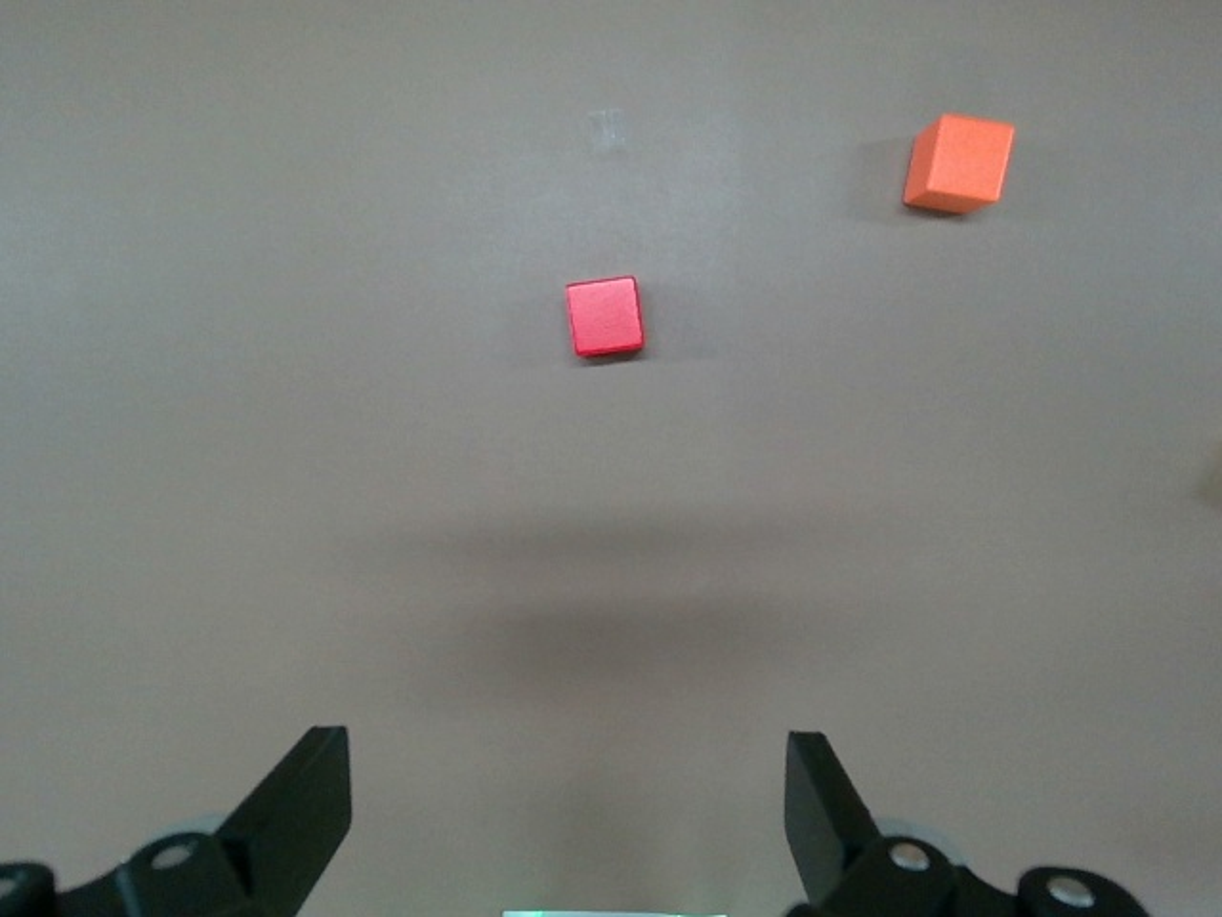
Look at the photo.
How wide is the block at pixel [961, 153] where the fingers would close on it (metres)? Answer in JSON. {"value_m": 0.061}
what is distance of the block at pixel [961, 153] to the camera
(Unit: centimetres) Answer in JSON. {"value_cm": 49.0}
